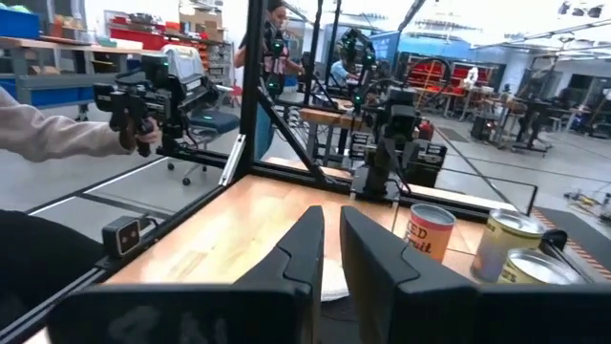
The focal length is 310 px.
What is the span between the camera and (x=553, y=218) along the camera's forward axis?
2871mm

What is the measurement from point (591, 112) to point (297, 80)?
4978 millimetres

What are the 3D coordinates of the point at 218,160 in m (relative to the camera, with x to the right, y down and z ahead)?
(-0.250, -0.033, 0.898)

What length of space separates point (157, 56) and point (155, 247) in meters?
0.544

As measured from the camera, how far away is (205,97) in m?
1.092

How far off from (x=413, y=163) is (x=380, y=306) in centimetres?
60.2

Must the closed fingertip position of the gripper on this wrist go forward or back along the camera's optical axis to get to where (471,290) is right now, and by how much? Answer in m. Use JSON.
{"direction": "back", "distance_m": 0.070}

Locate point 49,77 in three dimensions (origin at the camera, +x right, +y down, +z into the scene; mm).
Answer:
(-1935, -709, 2325)

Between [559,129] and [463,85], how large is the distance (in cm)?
166.9

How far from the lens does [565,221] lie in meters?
2.851

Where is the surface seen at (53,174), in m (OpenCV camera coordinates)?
(-2.000, 0.024, 2.449)

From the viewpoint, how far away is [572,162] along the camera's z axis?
15.161 feet

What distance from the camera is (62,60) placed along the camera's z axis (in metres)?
2.646

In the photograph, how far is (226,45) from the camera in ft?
16.455

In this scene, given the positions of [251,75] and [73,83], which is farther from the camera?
[73,83]

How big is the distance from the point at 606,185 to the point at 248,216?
4.991 meters

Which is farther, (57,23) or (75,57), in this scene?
(75,57)

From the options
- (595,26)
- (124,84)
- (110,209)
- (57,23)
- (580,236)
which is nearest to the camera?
(124,84)

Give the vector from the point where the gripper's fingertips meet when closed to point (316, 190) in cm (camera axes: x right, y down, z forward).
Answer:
(2.2, 3.2, 71.3)

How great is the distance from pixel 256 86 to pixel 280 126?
11.8 cm

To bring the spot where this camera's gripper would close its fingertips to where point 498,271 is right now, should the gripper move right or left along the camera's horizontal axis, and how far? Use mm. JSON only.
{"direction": "right", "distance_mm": 267}

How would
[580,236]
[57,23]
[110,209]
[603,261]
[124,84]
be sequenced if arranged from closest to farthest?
[124,84] < [110,209] < [603,261] < [57,23] < [580,236]

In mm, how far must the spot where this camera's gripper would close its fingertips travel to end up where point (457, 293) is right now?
67

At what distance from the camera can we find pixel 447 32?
471.4 cm

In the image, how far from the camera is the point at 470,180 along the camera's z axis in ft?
11.514

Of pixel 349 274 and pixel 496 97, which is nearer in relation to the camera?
pixel 349 274

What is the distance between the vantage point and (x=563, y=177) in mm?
3968
